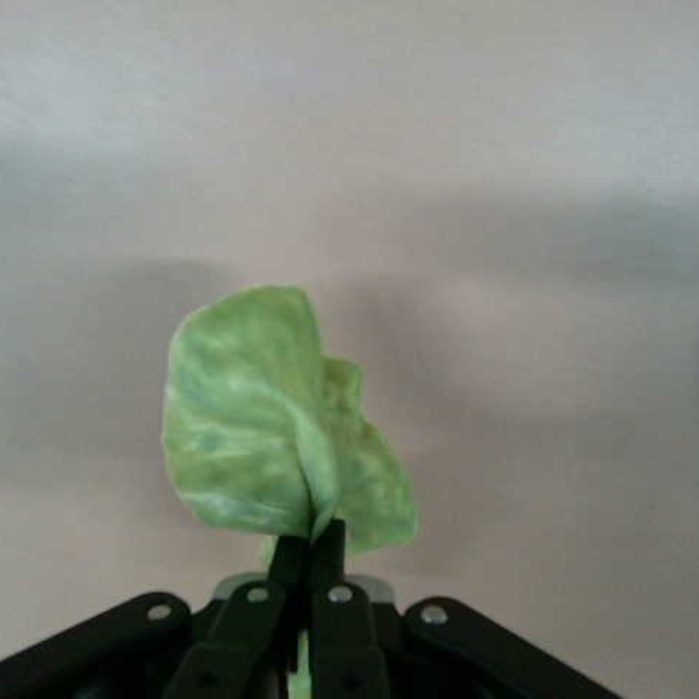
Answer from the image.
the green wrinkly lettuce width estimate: 0.057 m
